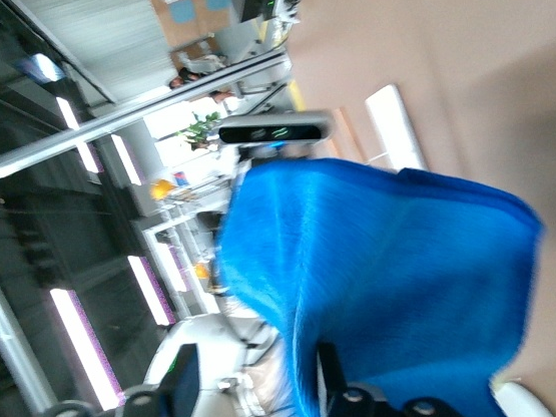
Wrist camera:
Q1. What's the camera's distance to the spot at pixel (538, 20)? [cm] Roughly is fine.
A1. 38 cm

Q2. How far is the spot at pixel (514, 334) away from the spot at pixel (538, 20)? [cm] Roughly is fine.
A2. 35 cm

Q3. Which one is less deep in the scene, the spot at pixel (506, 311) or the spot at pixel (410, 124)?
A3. the spot at pixel (506, 311)

